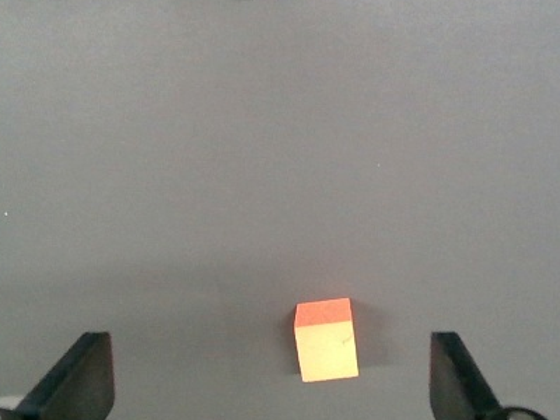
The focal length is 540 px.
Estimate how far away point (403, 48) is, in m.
0.57
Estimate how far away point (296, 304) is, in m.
0.62
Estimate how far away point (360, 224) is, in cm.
60.4
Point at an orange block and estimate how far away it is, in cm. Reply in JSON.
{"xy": [325, 329], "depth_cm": 56.1}
